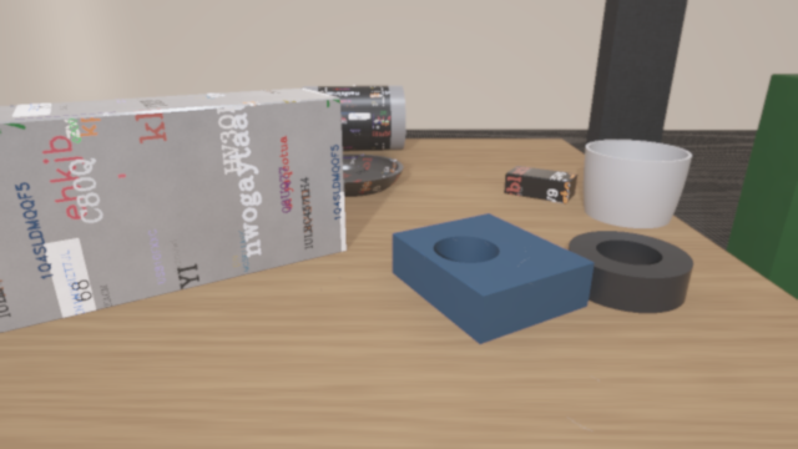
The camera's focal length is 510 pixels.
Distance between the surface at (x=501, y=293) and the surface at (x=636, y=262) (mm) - 108 mm
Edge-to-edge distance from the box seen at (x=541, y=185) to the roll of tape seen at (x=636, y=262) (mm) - 103 mm
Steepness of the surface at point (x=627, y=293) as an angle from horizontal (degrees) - 90°
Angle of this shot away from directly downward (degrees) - 69°
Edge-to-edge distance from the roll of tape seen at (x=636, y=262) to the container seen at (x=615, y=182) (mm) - 59 mm
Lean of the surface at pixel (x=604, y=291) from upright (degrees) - 0°
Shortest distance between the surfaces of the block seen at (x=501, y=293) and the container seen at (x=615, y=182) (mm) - 98 mm
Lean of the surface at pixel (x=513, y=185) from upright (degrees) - 0°
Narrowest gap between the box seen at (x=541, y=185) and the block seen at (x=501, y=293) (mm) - 114 mm
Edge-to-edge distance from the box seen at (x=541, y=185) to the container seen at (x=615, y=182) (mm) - 11 mm
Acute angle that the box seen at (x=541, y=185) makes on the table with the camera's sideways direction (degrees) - 31°
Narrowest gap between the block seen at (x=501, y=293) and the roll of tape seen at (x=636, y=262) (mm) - 5 mm
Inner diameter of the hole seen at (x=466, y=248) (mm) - 33 mm
